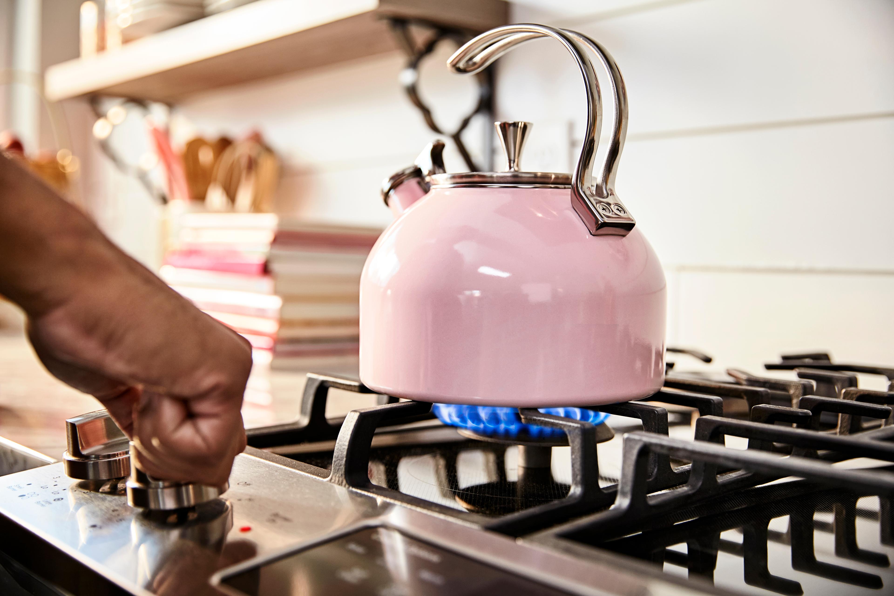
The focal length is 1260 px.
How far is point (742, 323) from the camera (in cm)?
136.3
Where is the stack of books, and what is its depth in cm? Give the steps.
Position in the image: (276, 282)
Opposite edges: (176, 239), (358, 322)
Size in pixels = √((358 - 176)² + (322 - 239)²) = 200 px
Physical size ≈ 26.9 cm
Distance = focal length · physical size / size in pixels = 1260 · 26.9 / 200 = 169.5 cm
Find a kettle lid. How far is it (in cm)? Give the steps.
Position in the image: (513, 166)
Opposite edges: (431, 177), (570, 175)
Size in pixels = √((570 - 431)² + (177 - 175)²) = 139 px
Physical size ≈ 10.2 cm
Distance = focal length · physical size / size in pixels = 1260 · 10.2 / 139 = 92.5 cm
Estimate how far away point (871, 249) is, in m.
1.245
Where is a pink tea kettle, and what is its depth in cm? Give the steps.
Position in the image: (516, 271)
Opposite edges: (478, 402), (580, 35)
Size in pixels = √((580 - 478)² + (402 - 35)²) = 381 px
Physical size ≈ 26.4 cm
Distance = focal length · physical size / size in pixels = 1260 · 26.4 / 381 = 87.3 cm
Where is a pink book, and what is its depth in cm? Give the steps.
Position in the image: (218, 261)
Opposite edges: (164, 256), (265, 264)
Size in pixels = √((265 - 164)² + (264 - 256)²) = 101 px
Physical size ≈ 13.9 cm
Distance = focal length · physical size / size in pixels = 1260 · 13.9 / 101 = 173.4 cm
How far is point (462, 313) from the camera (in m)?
0.856
